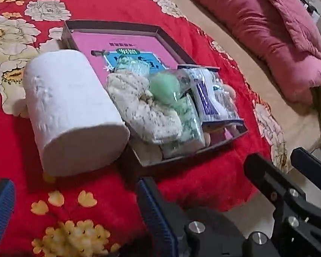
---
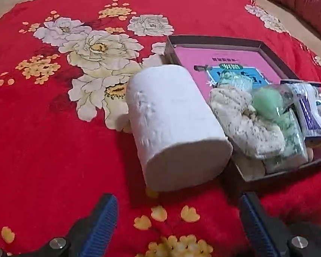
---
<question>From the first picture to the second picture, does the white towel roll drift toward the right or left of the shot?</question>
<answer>Right</answer>
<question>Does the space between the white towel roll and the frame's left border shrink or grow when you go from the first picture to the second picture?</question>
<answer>Grow</answer>
